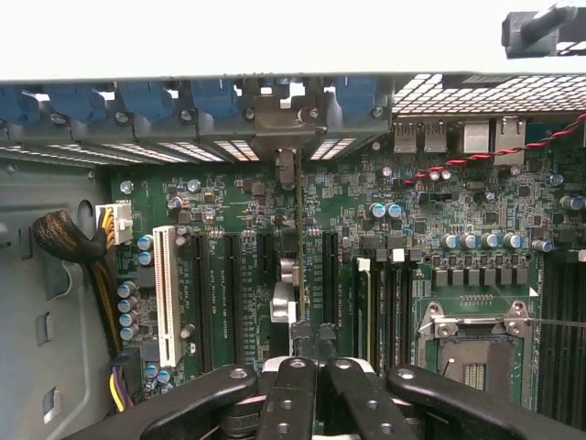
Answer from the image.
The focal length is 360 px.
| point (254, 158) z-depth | 20.0 cm. |
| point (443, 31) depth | 7.4 cm. |
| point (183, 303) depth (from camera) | 23.0 cm. |
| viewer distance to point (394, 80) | 11.4 cm. |
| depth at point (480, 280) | 23.0 cm. |
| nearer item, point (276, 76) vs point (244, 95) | Point (276, 76). |
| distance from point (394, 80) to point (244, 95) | 4.8 cm. |
